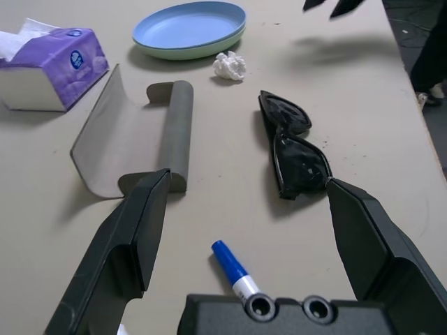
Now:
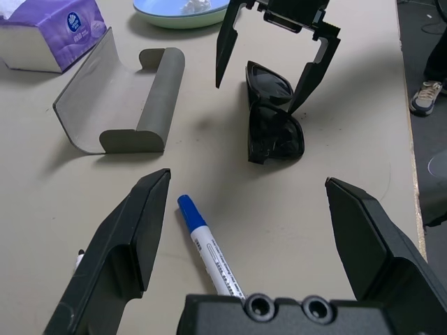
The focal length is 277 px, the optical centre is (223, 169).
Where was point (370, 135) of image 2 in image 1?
[396, 160]
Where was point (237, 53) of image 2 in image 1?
[247, 83]
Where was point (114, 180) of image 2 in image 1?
hidden
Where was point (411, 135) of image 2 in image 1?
[437, 158]
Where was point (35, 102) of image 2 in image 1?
[40, 144]
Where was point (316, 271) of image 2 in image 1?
hidden
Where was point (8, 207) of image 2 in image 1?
[21, 266]
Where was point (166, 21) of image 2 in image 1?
[169, 53]
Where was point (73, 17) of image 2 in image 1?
[76, 54]
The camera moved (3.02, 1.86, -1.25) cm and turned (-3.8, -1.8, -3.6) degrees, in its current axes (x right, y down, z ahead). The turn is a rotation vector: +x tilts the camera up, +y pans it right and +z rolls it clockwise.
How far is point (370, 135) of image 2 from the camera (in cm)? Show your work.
Same point in image 1: (396, 160)
Lens distortion: small
Without the rotation = (396, 160) rotated by (3.8, 1.8, 3.6) degrees = (410, 153)
Shift in x = 410 − 370 = 40 px
Pixels from centre = 410 − 223 = 187 px
Depth = (focal length × move right − pixels from centre × move ahead) ÷ shift = (277 × 3.02 − 187 × (-1.25)) ÷ 40 = (836.54 − (-233.75)) ÷ 40 = 1070.29 ÷ 40 = 26.8 cm
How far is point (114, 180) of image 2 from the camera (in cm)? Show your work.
Same point in image 1: hidden, so can't triangulate
Depth ≈ 24.4 cm
